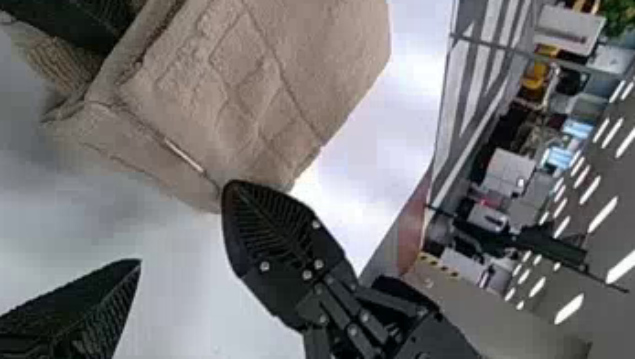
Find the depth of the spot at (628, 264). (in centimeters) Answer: 524 cm
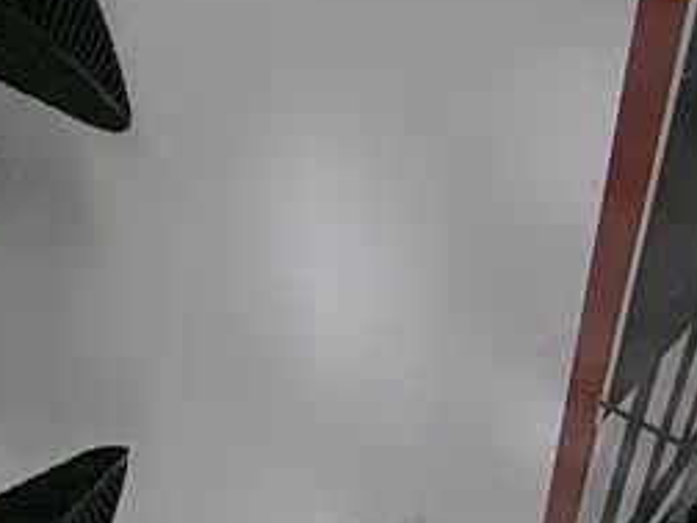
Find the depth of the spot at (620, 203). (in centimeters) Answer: 264 cm
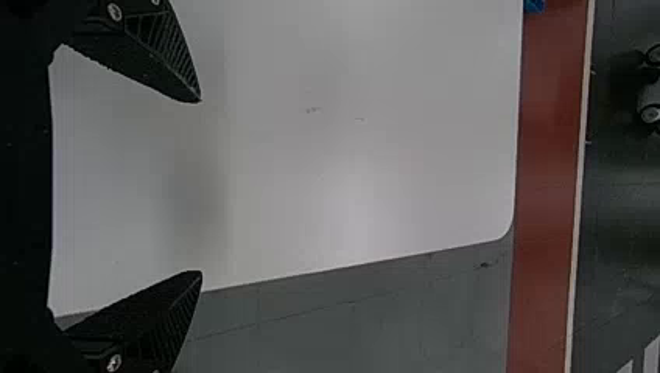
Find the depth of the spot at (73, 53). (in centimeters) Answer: 19 cm
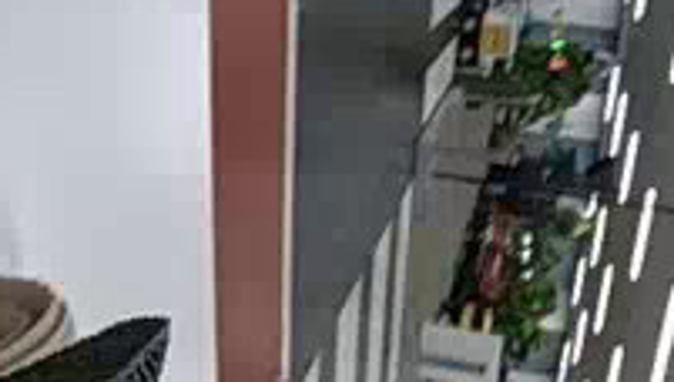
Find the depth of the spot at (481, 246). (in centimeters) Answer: 1162 cm
